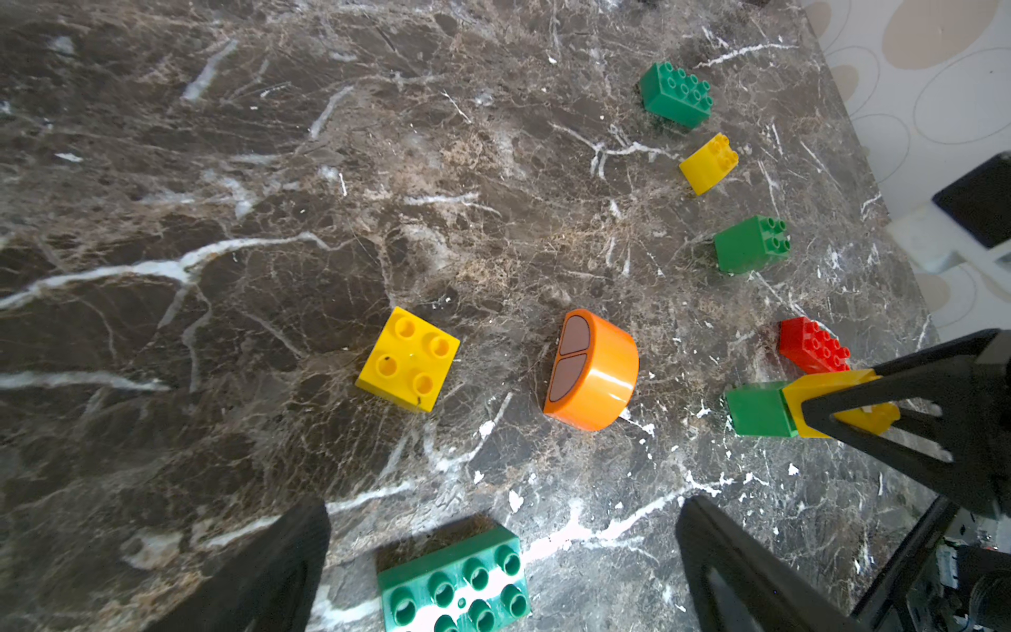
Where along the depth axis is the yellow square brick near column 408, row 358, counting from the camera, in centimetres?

14.5 cm

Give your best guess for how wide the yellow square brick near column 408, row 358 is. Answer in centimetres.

3.1 cm

